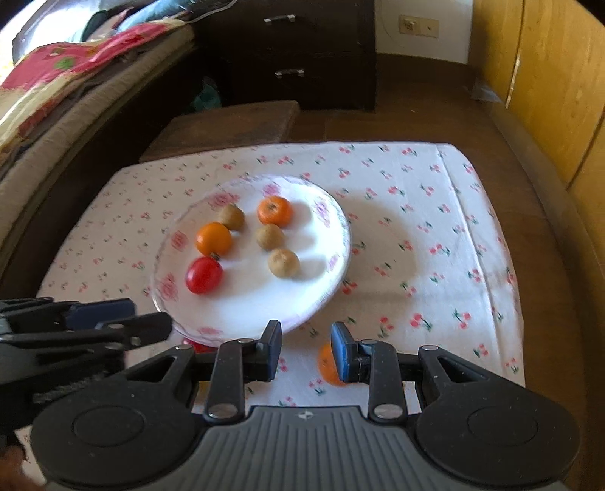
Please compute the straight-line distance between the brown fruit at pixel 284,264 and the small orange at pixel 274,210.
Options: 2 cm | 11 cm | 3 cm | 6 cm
6 cm

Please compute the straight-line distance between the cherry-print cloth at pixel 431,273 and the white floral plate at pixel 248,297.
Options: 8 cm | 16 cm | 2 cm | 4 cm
16 cm

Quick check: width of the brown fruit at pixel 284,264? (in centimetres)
3 cm.

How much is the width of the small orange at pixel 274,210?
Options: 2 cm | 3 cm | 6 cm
3 cm

